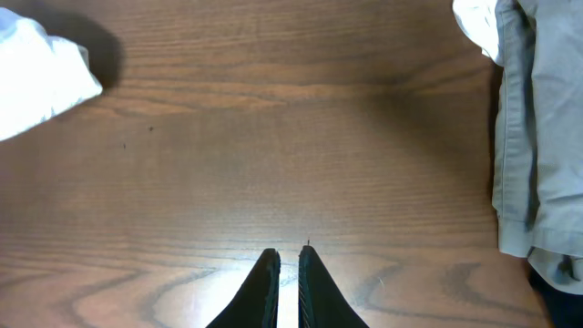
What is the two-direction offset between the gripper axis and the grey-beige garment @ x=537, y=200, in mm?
225 mm to the right, 71 mm down
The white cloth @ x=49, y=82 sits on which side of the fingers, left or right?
left
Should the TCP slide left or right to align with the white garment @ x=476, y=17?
right
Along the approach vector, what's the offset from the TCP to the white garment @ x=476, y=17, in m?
~0.280 m
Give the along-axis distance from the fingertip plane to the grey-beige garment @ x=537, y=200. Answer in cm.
~15.7 cm
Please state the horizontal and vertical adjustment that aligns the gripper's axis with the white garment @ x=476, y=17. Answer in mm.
200 mm to the right, 82 mm up
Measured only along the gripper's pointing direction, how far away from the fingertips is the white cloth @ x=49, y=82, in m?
~0.243 m
